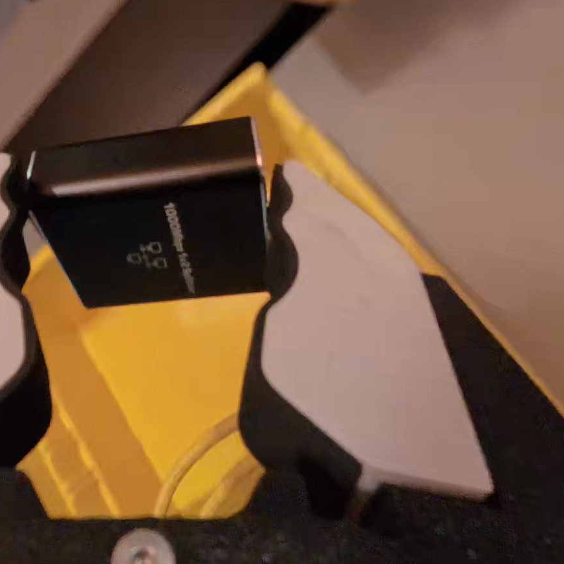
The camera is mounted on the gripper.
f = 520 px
**What is the depth value of the surface at (147, 121) in cm? Round it. Reply in plain English.**
The surface at (147, 121) sits about 32 cm away.

**which is nearer, the surface at (222, 63) or the surface at (5, 257)
Reply in plain English.**
That's the surface at (5, 257).

**How far is the surface at (204, 30) from me, looking through this camera in cm? Round it. Reply in plain English.**
About 31 cm.

**Find the distance between the surface at (22, 222) and the camera. I need it in cm. Round it. Reply in plain English.**
Close to 11 cm.

